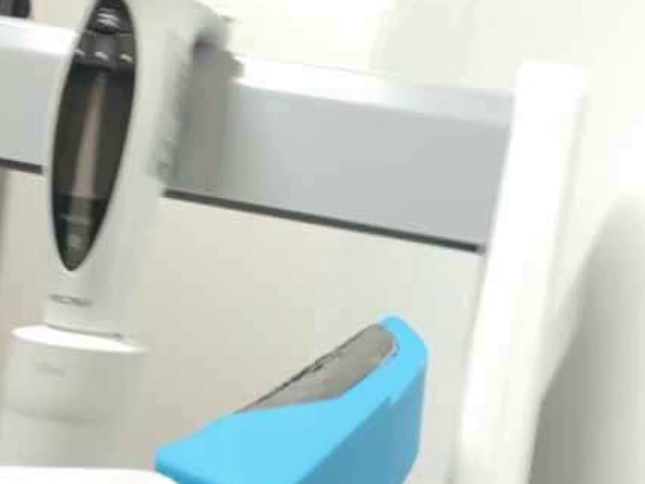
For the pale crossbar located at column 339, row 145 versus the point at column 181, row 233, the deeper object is the point at column 181, row 233.
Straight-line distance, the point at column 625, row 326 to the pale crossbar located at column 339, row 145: 111 millimetres.
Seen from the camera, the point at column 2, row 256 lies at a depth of 1156 millimetres.
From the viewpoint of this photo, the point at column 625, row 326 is 215 millimetres away.
